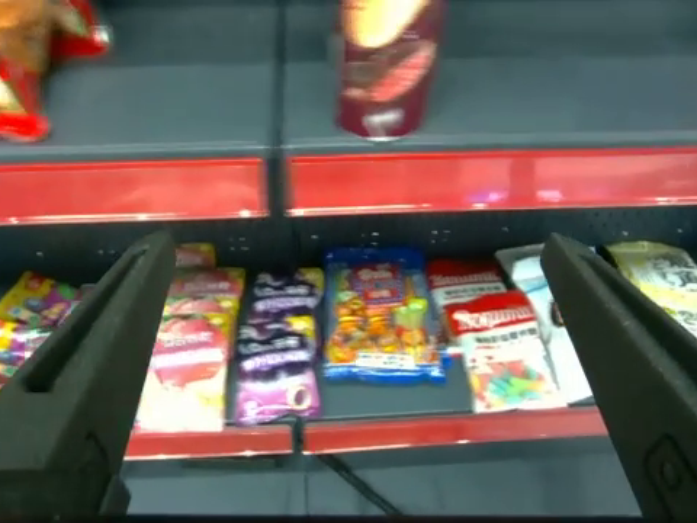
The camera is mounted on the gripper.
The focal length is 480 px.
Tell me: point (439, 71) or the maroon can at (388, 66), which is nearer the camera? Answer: maroon can at (388, 66)
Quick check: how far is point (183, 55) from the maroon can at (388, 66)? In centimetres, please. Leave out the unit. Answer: 23.2
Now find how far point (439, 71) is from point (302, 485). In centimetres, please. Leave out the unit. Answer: 80.7
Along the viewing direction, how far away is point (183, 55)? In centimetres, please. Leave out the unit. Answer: 43.2
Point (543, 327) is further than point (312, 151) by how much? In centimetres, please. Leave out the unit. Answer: 37.7
